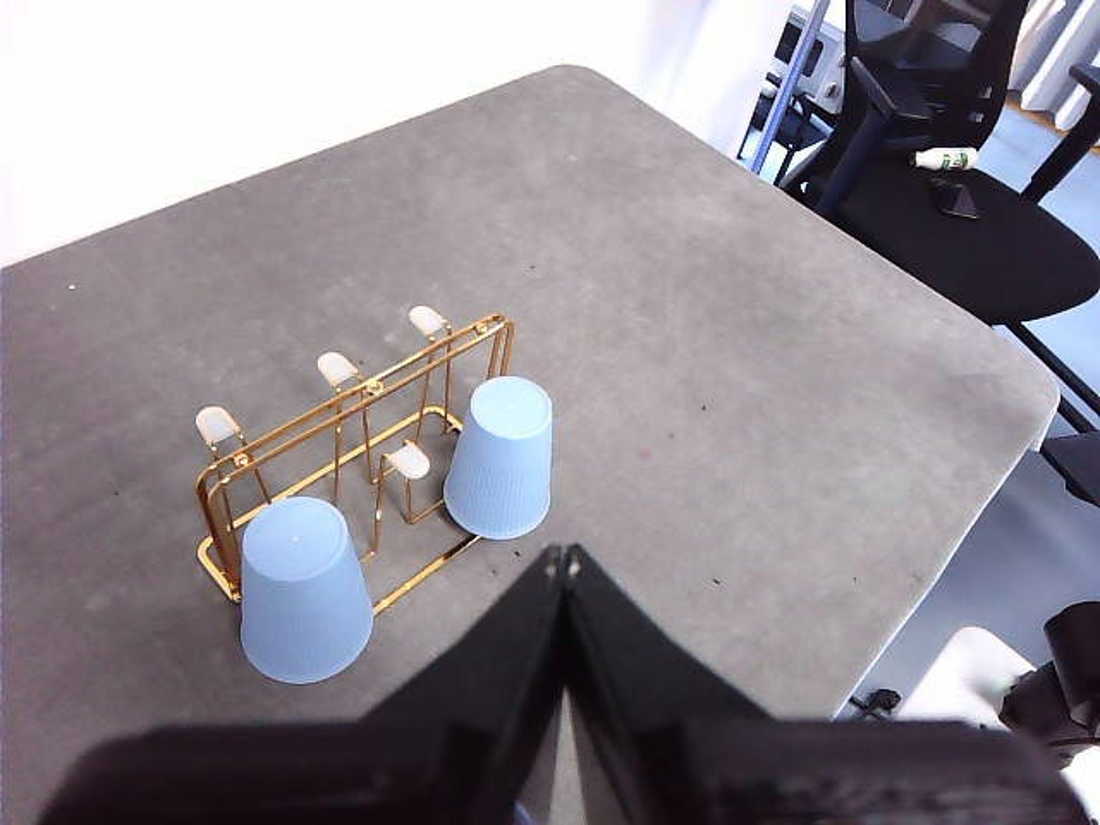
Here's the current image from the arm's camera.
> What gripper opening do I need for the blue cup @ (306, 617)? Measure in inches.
It measures about 2.9 in.
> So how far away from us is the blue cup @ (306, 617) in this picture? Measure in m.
Close to 0.459 m.
